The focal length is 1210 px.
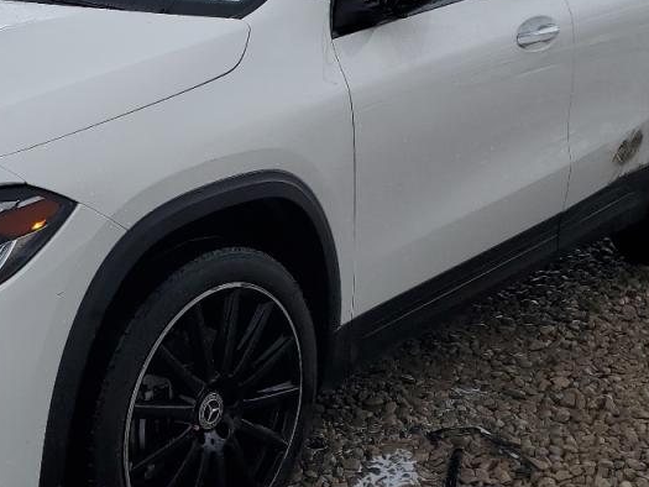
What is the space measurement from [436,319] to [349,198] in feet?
2.27

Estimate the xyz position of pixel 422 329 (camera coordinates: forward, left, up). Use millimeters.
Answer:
(3552, -280, -251)

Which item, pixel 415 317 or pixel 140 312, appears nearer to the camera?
pixel 140 312

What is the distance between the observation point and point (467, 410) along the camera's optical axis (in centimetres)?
391

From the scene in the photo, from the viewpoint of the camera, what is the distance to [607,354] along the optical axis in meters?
4.41

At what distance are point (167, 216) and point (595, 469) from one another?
1.71 metres

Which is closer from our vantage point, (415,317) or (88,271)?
(88,271)

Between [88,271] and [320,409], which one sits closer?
[88,271]

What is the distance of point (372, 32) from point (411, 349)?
1.56 m

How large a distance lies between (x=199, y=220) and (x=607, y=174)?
2123mm

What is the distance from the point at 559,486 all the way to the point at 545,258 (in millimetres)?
885

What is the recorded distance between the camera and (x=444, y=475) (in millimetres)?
3519

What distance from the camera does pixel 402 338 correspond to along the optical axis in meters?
3.46

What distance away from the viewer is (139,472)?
8.68 feet

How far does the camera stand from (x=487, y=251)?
373cm

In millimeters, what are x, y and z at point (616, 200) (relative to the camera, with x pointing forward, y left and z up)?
(4518, -1052, 154)

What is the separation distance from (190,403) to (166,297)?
0.29 metres

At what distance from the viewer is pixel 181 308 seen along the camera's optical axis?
2.60 m

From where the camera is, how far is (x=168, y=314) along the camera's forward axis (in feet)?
8.45

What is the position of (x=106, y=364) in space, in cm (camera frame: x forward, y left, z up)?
(249, 46, -25)

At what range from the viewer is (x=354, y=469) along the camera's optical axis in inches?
139
